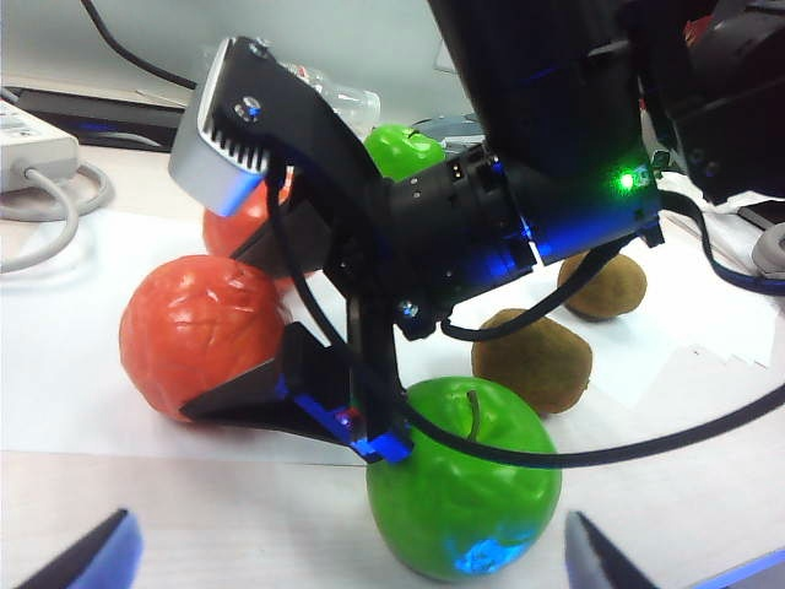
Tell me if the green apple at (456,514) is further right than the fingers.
yes
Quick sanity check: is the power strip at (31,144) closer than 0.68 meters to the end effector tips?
yes
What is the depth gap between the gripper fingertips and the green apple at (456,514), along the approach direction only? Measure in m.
0.074 meters ahead.
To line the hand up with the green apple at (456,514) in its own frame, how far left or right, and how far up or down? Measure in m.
Shift 0.028 meters right and 0.088 meters down.
